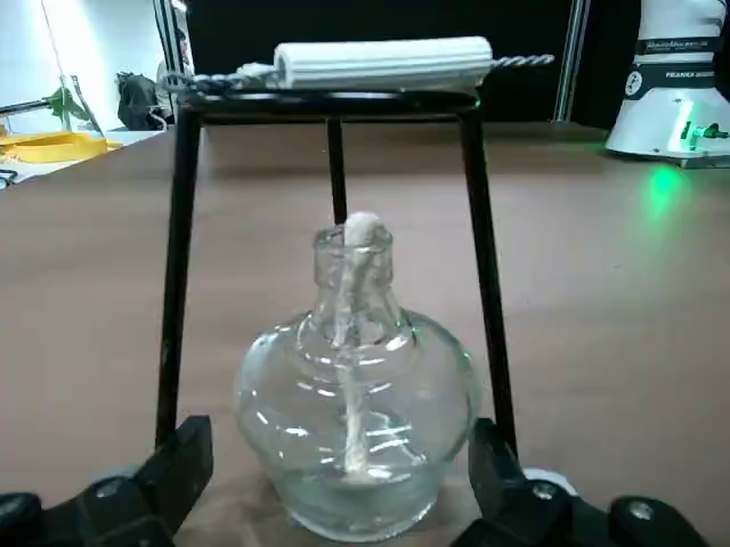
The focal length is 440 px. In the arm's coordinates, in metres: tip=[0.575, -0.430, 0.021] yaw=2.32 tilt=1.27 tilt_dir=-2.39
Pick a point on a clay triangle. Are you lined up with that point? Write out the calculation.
Clay triangle: at (383, 63)
Spot straight below the gripper: (343, 423)
Gap right in the image ≈ 0.015 m
Gap up in the image ≈ -0.006 m, after correcting for the viewing angle (in raw pixels, the point is above the landing spot)
Image right, in the arm's axes = (cos(yaw), sin(yaw)) = (cos(2.32), sin(2.32)) = (-0.681, 0.732)
Image up, in the arm's axes = (-sin(yaw), cos(yaw)) = (-0.732, -0.681)
Move = gap right × image right + gap up × image up = 0.015 × (-0.681, 0.732) + (-0.006) × (-0.732, -0.681) = (-0.006, 0.015) m
Target = tip + move = (0.575, -0.430) + (-0.006, 0.015) = (0.569, -0.415) m
Length of the move = √((-0.006)² + 0.015²) = 0.016 m
Lined up (within 0.02 m)? 0.016 < 0.02, so yes
